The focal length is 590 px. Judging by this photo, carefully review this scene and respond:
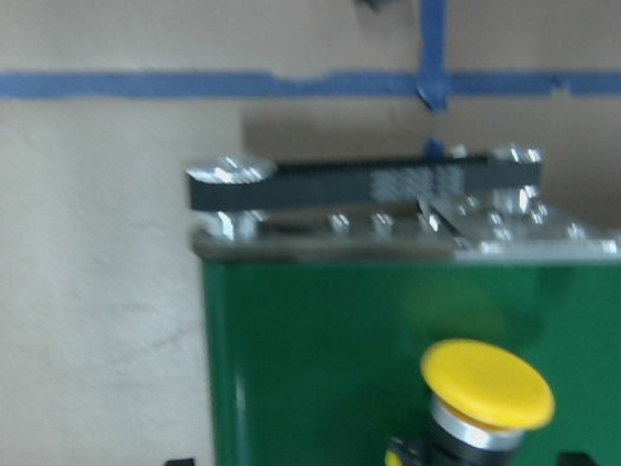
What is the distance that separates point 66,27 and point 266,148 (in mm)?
86

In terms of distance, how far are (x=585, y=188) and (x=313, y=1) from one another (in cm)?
13.8

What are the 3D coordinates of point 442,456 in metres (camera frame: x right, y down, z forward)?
(0.042, 0.071, 0.185)

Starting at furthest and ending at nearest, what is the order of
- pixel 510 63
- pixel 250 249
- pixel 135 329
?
pixel 135 329 > pixel 510 63 > pixel 250 249

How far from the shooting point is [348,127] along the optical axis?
24.2cm

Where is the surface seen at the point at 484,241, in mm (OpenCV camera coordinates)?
(56, 3, 189)

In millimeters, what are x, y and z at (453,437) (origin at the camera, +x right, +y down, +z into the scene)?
(44, 63, 180)

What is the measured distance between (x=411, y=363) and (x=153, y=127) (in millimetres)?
136

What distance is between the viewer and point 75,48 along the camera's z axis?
229 millimetres

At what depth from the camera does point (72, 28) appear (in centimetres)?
22.7

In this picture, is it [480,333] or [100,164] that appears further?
[100,164]

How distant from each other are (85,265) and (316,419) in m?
0.124

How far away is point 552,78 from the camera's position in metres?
0.240

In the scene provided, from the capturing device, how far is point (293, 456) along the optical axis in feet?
0.650

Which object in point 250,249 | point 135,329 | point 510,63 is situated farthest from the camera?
point 135,329

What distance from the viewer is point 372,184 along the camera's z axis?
188 millimetres

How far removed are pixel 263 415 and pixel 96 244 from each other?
0.109 metres

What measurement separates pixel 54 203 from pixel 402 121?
14.5cm

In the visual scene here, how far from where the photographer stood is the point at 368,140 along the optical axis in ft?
0.801

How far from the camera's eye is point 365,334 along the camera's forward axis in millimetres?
187

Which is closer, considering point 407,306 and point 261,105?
point 407,306

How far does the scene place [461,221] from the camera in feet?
0.647

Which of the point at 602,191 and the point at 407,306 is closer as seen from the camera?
the point at 407,306
